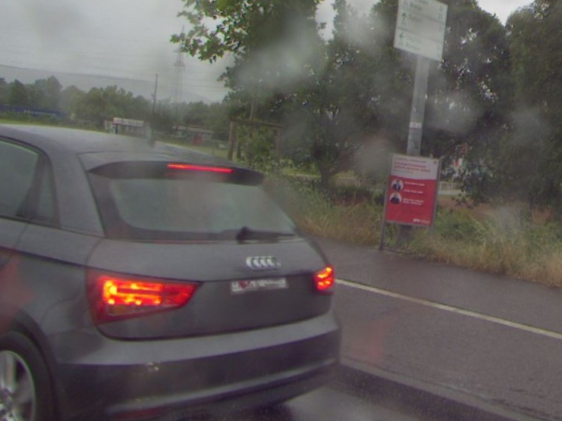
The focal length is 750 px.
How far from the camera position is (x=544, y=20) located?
103ft

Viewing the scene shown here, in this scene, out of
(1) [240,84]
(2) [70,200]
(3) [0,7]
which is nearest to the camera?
(2) [70,200]

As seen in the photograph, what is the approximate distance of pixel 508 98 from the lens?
37978 millimetres

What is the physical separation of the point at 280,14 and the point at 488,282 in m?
6.01

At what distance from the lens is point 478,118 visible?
127 feet

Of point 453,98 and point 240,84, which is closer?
point 453,98

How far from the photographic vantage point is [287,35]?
491 inches

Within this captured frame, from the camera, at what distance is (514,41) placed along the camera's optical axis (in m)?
34.0

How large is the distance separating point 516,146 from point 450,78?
639cm

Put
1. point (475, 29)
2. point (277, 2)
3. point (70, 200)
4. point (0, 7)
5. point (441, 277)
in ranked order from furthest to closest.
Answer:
point (475, 29)
point (0, 7)
point (277, 2)
point (441, 277)
point (70, 200)

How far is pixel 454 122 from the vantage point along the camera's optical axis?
4069cm

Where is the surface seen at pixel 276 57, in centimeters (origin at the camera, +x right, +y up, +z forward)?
(-5, 258, 1337)

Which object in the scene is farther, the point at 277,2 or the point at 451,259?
the point at 277,2

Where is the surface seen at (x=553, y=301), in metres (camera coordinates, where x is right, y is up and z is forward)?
(2.79, -0.93, 7.41)

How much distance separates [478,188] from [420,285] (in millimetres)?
33225

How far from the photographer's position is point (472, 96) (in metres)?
39.9

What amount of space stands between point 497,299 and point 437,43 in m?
3.86

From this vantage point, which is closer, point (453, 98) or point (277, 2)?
point (277, 2)

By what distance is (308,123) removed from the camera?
43337 mm

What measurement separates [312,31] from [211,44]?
1.71 meters

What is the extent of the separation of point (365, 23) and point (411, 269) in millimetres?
39938

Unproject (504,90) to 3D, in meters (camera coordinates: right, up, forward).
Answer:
(11.65, 6.05, 37.80)

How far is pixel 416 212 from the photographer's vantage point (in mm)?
9756
